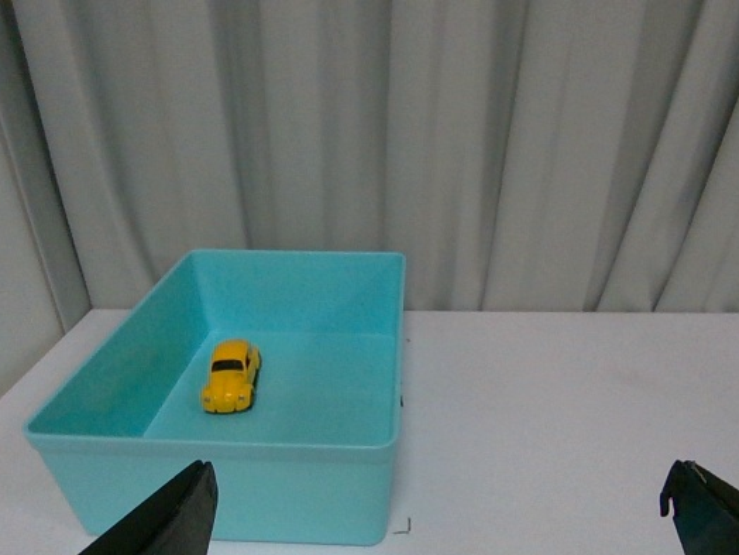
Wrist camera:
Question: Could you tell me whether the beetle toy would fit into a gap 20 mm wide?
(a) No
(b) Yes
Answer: (a) No

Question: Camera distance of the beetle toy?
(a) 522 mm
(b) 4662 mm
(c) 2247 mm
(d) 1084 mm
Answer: (a) 522 mm

